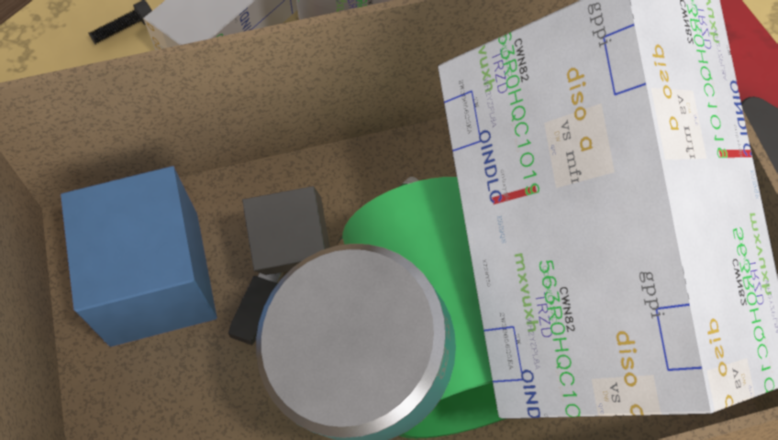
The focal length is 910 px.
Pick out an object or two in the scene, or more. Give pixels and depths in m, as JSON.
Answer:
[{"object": "can", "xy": [355, 344], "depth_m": 0.387}, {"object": "bolt", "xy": [121, 22], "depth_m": 0.620}]

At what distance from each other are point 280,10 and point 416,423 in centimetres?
33.3

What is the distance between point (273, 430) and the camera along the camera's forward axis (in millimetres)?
496

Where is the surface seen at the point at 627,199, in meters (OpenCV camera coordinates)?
(0.089, -0.008, 0.338)

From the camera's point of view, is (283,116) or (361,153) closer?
(283,116)

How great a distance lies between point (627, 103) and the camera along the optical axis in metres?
0.336

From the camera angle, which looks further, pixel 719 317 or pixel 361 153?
pixel 361 153

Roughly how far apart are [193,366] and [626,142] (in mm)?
288

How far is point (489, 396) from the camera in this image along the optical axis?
0.480 meters

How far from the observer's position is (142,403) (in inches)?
19.81

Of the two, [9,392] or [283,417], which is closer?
[9,392]

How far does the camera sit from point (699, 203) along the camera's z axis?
0.337 metres

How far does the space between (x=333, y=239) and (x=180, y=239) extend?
0.334ft

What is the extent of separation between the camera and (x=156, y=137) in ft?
1.729

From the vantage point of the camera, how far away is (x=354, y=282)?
1.299ft

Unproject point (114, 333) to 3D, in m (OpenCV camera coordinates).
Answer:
(-0.152, 0.063, 0.503)

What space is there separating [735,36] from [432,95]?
22.4 cm

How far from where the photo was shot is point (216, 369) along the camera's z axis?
512 mm
